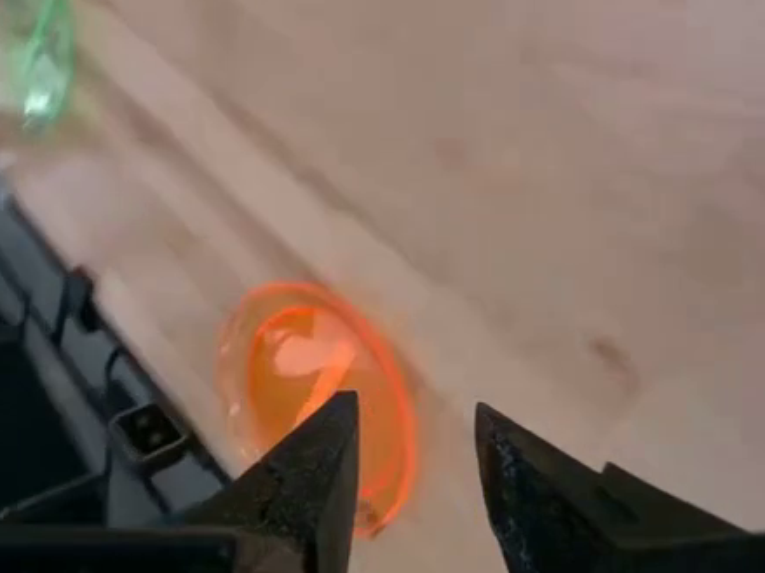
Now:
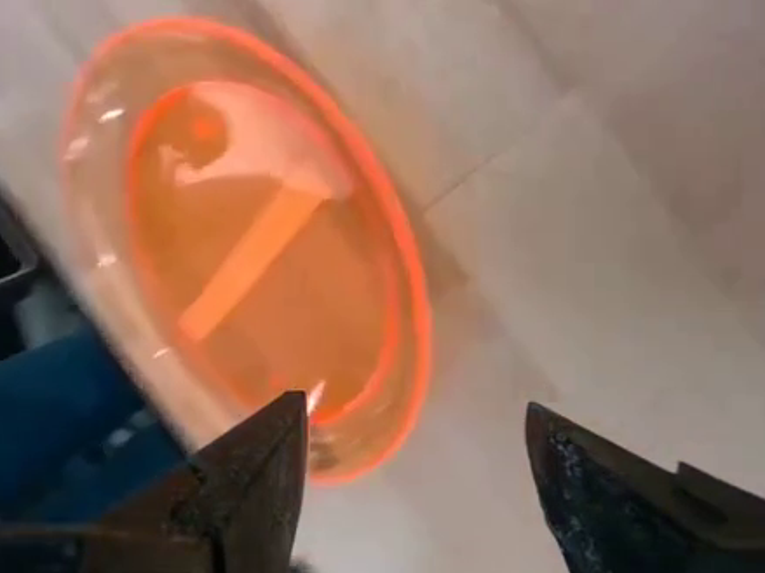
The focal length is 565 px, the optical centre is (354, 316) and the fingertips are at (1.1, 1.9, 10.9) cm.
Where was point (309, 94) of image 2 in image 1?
[337, 307]
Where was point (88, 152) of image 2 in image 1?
[227, 355]
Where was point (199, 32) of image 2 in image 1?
[283, 288]
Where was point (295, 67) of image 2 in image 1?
[330, 295]
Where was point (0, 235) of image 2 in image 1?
[168, 418]
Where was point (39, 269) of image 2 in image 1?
[190, 438]
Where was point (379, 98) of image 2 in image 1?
[370, 303]
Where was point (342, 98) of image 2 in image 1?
[353, 306]
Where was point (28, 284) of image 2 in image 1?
[182, 451]
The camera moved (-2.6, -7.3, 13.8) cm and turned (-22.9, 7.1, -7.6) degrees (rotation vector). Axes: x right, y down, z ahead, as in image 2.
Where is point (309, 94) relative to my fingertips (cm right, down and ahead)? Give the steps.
Match in image 1: (337, 307)
Lens distortion: small
Without the rotation = (337, 307) rotated by (22.9, -7.1, 7.6) degrees = (278, 58)
Shift in y = 58 − 94 = -36 px
Pixels from centre = 58 − 316 = -258 px
Depth = (focal length × move down − pixels from centre × move ahead) / shift = (565 × (-7.3) − (-258) × 13.8) / (-36) = (-4124.5 − (-3560.4)) / (-36) = -564.1 / (-36) = 15.7 cm
Right of the camera = (x − centre x) × depth / focal length = (309 − 354) × 15.7 / 565 = -1.3 cm
Down from the camera = (y − centre y) × depth / focal length = (94 − 316) × 15.7 / 565 = -6.2 cm
Offset = (right, down, depth) − fingertips = (-1.3, -6.2, 15.7) − (1.1, 1.9, 10.9) = (-2.4, -8.1, 4.8) cm
Would the fingertips close on that exact spot? no
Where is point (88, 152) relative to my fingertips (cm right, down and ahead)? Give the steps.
Match in image 1: (227, 355)
Lens distortion: small
Without the rotation = (227, 355) rotated by (22.9, -7.1, 7.6) degrees = (151, 95)
Shift in x = 151 − 88 = 63 px
Pixels from centre = 151 − 354 = -203 px
Depth = (focal length × move right − pixels from centre × move ahead) / shift = (565 × (-2.6) − (-203) × 13.8) / 63 = (-1469 − (-2801.4)) / 63 = 1332.4 / 63 = 21.1 cm
Right of the camera = (x − centre x) × depth / focal length = (88 − 354) × 21.1 / 565 = -9.9 cm
Down from the camera = (y − centre y) × depth / focal length = (152 − 316) × 21.1 / 565 = -6.1 cm
Offset = (right, down, depth) − fingertips = (-9.9, -6.1, 21.1) − (1.1, 1.9, 10.9) = (-11.0, -8.0, 10.2) cm
Would the fingertips close on that exact spot? no
